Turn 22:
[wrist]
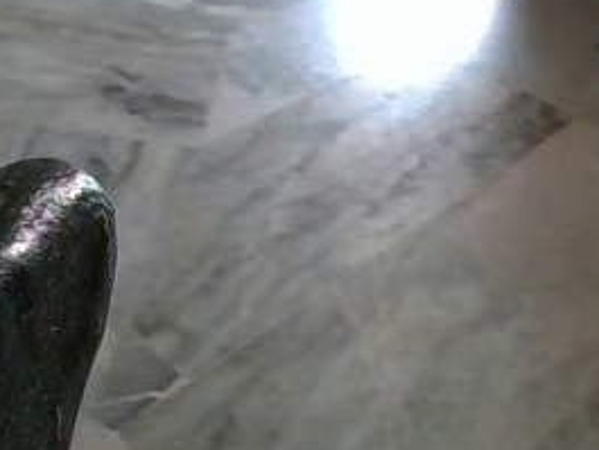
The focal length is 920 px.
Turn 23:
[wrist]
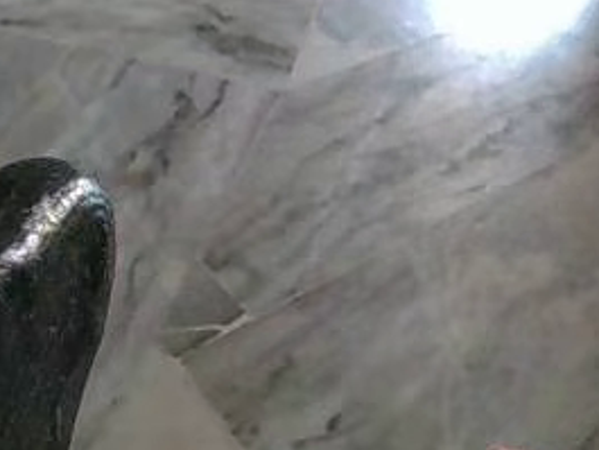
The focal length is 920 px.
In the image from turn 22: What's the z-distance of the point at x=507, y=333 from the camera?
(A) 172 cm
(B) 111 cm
B

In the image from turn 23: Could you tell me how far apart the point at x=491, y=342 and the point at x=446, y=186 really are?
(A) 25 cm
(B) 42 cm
A

